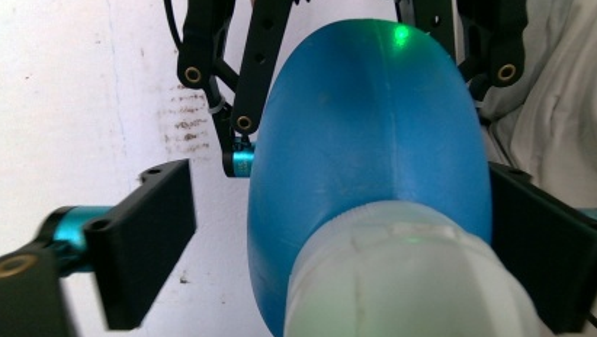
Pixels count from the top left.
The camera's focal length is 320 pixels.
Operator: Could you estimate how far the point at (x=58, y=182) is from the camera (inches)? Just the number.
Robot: 11.3
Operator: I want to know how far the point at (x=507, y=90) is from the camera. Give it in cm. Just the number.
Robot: 40.5
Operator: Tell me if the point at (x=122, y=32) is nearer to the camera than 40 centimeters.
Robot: Yep
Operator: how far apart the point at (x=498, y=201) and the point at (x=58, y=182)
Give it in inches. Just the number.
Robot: 13.4
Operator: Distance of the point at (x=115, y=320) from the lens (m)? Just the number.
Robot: 0.071
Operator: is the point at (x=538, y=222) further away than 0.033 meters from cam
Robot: Yep
